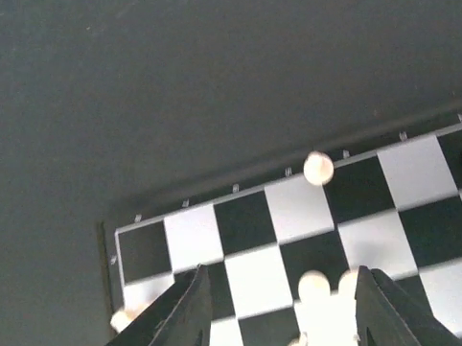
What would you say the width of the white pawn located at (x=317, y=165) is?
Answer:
~1.5 cm.
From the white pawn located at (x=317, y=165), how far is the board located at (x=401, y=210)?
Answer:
~4.8 cm.
